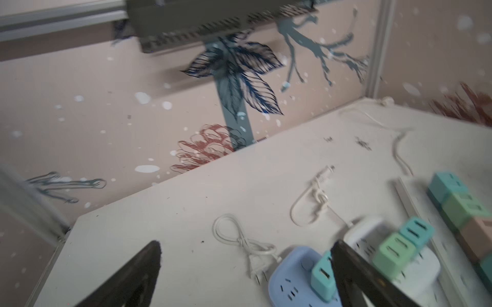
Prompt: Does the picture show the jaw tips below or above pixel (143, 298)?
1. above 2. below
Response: 1

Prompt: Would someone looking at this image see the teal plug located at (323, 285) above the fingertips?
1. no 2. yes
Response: 1

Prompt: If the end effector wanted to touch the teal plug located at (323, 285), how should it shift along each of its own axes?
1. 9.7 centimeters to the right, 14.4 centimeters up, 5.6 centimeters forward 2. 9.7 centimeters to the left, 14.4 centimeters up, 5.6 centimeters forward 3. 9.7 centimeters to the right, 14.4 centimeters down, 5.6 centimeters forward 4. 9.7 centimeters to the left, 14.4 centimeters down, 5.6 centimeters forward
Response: 3

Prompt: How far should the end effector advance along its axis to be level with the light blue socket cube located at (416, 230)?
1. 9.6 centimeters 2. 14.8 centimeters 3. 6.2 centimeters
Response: 1

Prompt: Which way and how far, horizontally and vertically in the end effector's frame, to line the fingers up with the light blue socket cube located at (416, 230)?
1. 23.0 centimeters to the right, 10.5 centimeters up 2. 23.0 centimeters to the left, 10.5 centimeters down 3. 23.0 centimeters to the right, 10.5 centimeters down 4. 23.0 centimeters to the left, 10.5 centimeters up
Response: 3

